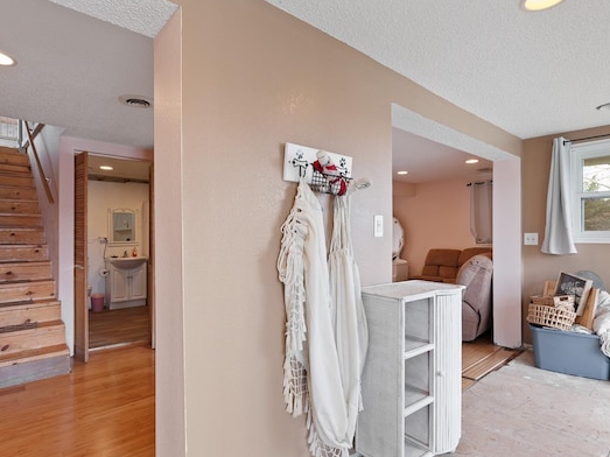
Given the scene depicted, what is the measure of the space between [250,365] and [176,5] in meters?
1.30

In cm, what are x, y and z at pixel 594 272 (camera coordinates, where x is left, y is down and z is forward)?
(-265, 40, 315)

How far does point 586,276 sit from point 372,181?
8.53 feet

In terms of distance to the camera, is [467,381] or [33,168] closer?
[467,381]

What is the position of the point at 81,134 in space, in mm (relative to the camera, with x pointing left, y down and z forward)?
(2082, -871, 3277)

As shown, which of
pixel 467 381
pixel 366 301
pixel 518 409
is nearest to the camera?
pixel 366 301

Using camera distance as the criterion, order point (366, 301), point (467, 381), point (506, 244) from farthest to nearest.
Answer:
point (506, 244)
point (467, 381)
point (366, 301)

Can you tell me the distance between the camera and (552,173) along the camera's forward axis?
10.7 ft

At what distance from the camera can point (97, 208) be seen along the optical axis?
5409 mm

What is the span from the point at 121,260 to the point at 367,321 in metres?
4.88

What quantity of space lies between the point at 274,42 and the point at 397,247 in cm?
557

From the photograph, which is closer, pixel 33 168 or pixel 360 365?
pixel 360 365

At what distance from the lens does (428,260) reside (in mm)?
5938

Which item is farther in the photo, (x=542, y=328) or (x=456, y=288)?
(x=542, y=328)

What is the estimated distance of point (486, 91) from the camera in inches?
90.8

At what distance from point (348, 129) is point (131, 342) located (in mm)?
3525

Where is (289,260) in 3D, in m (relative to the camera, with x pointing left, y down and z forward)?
(0.06, 0.13, 1.42)

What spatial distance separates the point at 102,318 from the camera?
189 inches

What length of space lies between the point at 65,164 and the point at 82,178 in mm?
253

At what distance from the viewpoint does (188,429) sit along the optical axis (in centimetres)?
116

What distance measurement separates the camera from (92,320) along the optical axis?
4.73 metres

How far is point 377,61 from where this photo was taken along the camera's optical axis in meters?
1.89

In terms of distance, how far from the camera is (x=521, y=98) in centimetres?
244
